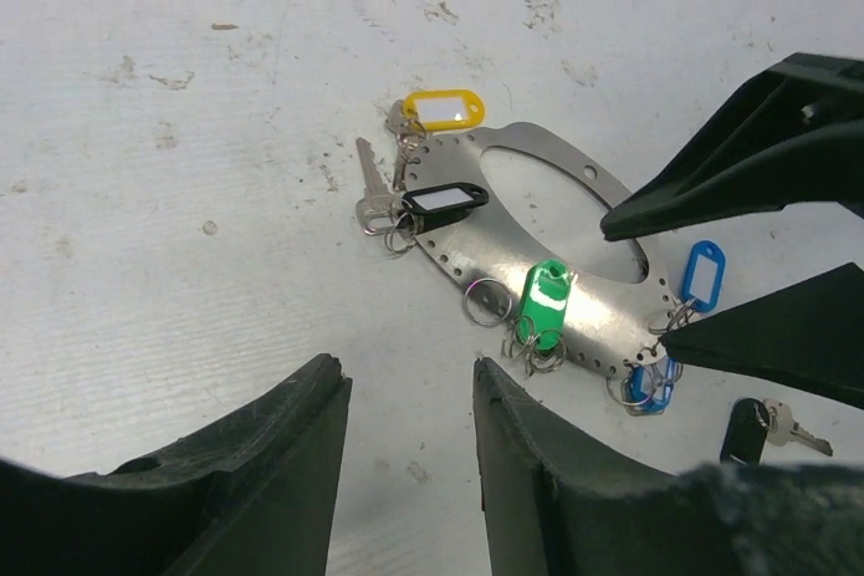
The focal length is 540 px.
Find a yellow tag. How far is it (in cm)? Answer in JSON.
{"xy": [451, 108], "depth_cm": 29.5}
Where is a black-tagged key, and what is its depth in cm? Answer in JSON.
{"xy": [747, 426], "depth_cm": 29.6}
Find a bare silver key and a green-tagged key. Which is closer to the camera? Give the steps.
Bare silver key: pixel (785, 428), depth ≈ 30.4 cm
Green-tagged key: pixel (550, 279), depth ≈ 27.4 cm
Comparison: 27.4 < 30.4
Closer to the camera: green-tagged key
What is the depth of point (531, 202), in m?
0.297
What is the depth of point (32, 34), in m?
0.243
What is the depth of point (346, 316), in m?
0.251
